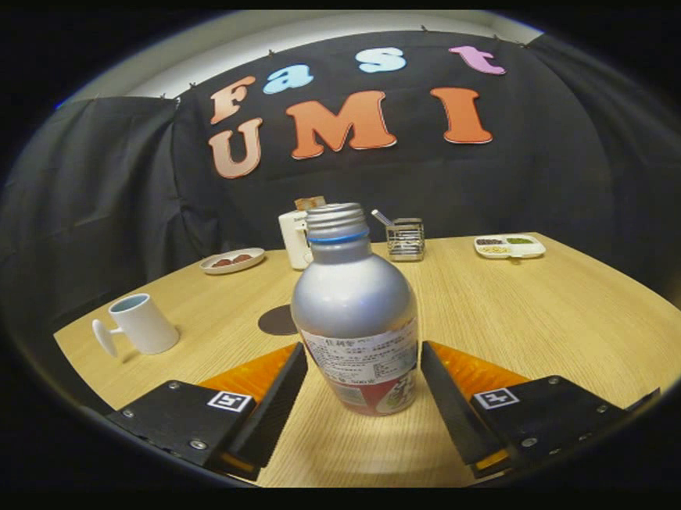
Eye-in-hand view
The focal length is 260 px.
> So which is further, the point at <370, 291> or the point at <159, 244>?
point at <159, 244>
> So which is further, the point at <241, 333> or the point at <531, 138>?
point at <531, 138>
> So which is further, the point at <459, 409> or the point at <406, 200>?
point at <406, 200>
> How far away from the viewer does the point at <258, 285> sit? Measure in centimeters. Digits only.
53.3
